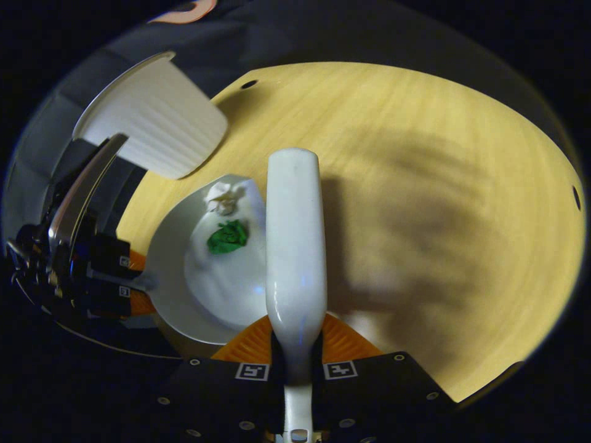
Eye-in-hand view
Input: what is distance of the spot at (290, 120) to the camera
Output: 25cm.
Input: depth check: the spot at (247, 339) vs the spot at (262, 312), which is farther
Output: The spot at (262, 312).
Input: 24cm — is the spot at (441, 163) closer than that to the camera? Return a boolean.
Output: True
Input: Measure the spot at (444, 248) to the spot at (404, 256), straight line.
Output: 4cm.
